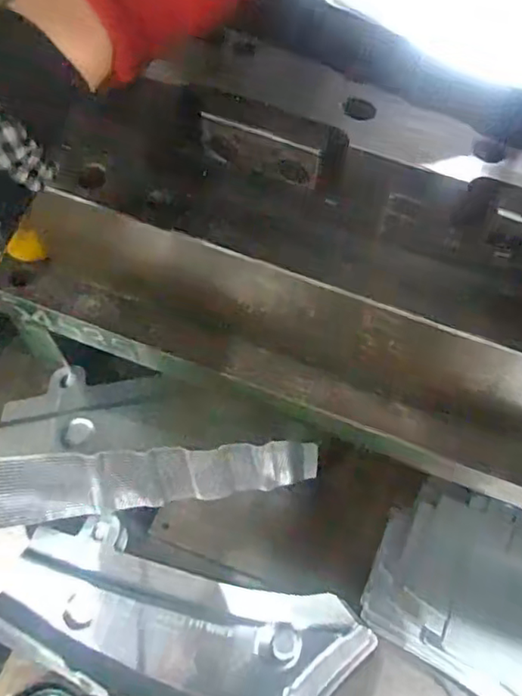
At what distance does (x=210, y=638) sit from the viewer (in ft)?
1.728

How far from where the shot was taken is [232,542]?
1.940ft

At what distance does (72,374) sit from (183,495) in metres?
0.172

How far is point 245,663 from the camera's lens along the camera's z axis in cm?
51.9

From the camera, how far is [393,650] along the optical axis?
0.559m

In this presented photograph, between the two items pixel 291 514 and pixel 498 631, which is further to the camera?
pixel 291 514

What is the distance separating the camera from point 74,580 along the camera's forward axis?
0.555 metres

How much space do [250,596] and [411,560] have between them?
145 millimetres

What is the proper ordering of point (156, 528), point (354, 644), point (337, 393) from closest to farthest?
point (337, 393) < point (354, 644) < point (156, 528)

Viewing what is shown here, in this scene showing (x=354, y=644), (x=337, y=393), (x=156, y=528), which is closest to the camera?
(x=337, y=393)

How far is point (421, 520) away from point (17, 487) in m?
0.360

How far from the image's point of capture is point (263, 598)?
1.735ft

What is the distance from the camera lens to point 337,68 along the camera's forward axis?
1.139 ft

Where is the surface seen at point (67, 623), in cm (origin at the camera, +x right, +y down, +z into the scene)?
(-16.6, 23.7, 53.4)

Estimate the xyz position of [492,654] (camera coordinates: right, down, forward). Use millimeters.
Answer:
(190, 249, 480)

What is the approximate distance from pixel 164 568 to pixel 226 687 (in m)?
0.111

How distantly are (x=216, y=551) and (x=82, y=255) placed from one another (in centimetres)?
30.8

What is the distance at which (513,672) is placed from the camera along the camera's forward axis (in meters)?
0.469

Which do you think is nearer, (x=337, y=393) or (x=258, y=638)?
(x=337, y=393)

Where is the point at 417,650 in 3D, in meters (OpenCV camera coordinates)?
(0.134, 0.256, 0.506)

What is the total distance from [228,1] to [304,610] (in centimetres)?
47.3

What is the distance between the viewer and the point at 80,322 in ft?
1.627
